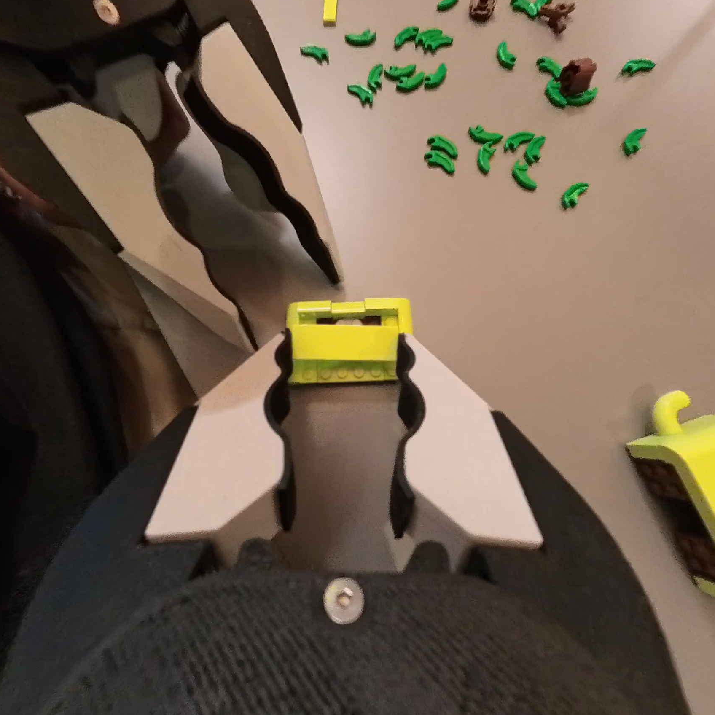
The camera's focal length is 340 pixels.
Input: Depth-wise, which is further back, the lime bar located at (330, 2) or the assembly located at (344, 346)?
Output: the lime bar
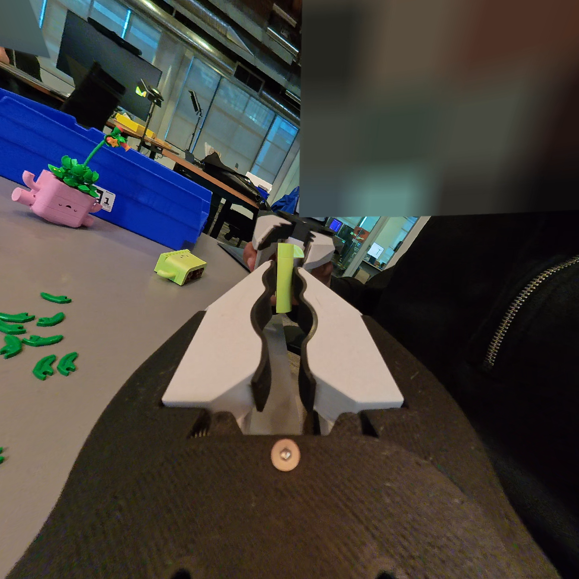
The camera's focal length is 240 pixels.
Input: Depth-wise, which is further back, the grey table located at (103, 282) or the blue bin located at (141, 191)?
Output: the blue bin
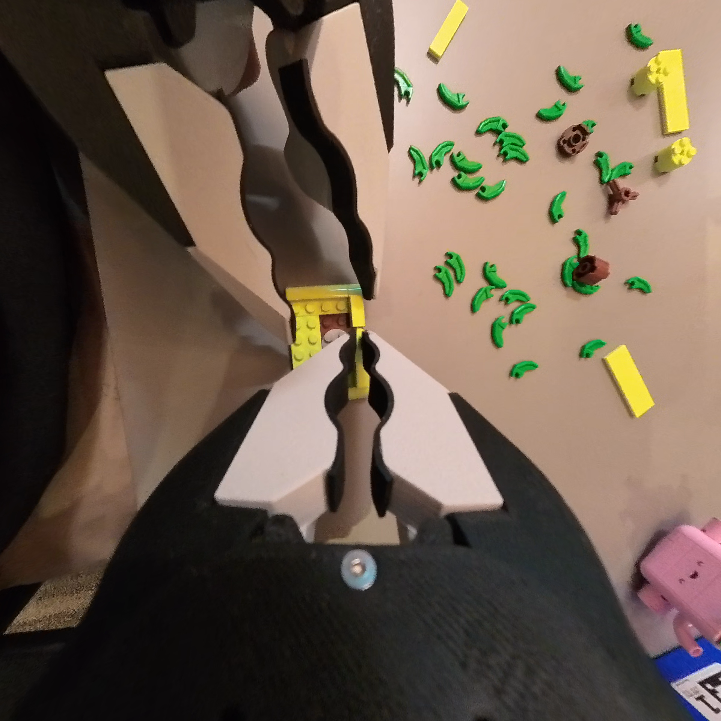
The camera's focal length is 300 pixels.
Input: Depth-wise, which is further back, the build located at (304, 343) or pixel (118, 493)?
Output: pixel (118, 493)
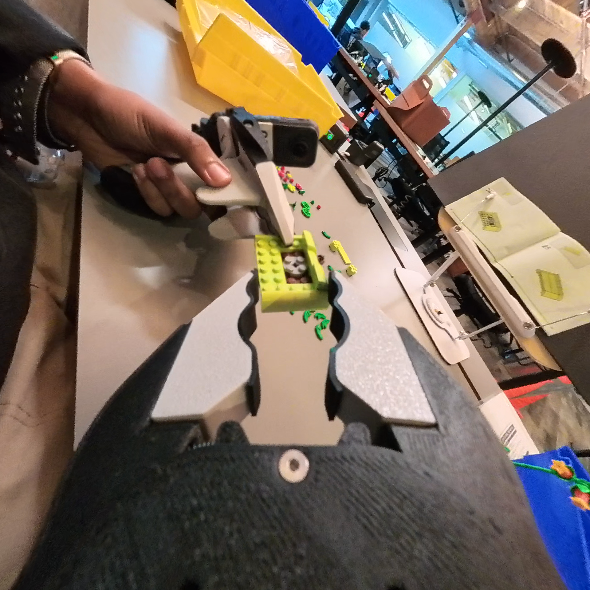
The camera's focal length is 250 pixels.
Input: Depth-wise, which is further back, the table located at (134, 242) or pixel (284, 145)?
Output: pixel (284, 145)
